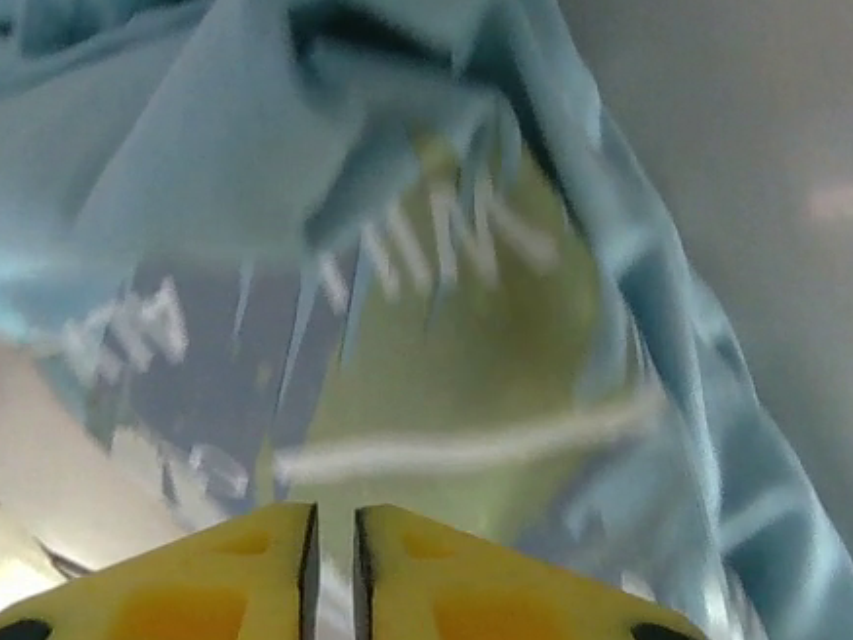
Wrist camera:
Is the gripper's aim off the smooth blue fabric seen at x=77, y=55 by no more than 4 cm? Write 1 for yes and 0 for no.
0
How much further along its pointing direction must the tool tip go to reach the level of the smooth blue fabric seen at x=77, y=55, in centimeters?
5.9
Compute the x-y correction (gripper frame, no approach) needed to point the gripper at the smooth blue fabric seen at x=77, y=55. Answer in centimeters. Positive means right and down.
[-4.3, -4.7]
